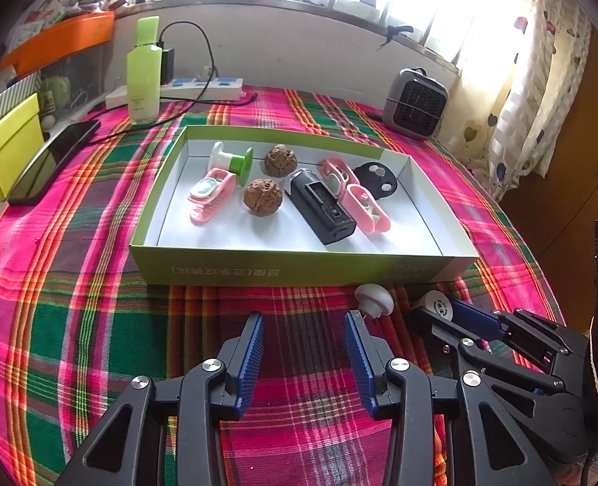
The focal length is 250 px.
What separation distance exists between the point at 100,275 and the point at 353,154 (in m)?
0.251

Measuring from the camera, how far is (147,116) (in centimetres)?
25.8

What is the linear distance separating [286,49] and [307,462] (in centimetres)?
67.3

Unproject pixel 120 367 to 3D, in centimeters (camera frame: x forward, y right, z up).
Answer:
(9.5, -9.7, -6.6)

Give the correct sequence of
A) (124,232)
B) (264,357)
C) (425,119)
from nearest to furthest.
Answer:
(264,357)
(124,232)
(425,119)

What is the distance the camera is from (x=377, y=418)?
62 millimetres

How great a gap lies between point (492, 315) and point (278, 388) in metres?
0.144

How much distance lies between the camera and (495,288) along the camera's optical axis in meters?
0.196

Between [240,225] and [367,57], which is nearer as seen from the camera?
[240,225]

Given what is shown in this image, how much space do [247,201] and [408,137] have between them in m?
0.402

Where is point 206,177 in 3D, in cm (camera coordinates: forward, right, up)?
(16.6, -6.7, 4.8)

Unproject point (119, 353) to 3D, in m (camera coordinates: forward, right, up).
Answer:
(0.100, -0.100, -0.059)

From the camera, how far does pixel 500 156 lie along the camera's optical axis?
451 millimetres

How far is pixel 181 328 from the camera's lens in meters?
0.120

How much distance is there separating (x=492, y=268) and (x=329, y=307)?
8.47 inches

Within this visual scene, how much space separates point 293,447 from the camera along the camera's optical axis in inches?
3.58

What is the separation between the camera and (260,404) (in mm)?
104

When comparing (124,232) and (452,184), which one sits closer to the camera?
(124,232)

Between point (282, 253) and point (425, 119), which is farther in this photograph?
point (425, 119)

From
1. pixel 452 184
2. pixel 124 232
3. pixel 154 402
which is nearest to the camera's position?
pixel 154 402

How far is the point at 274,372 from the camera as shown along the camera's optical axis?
117 millimetres

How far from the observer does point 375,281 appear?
6.31 inches

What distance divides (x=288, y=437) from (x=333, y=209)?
0.149 meters
